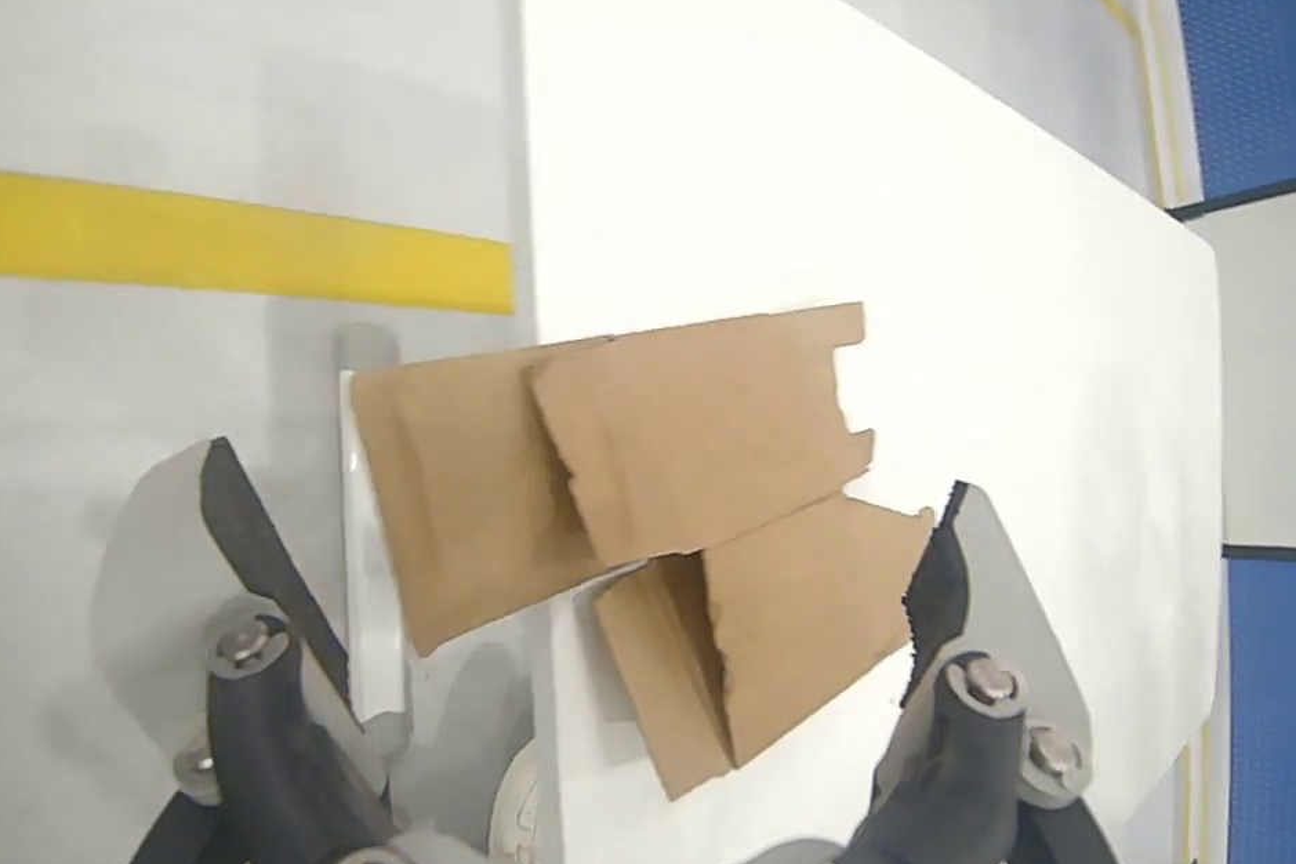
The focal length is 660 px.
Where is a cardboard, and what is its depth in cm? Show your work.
Pixel: (692, 436)
Edge pixels: (693, 324), (732, 537)
Span in pixels = √((732 − 693)² + (537 − 324)²) = 217 px
Physical span ≈ 7.5 cm
Distance = focal length × physical span / span in pixels = 660 × 7.5 / 217 = 22.8 cm
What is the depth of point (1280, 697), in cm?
246.5
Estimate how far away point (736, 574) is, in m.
0.229
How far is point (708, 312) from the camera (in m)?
0.254
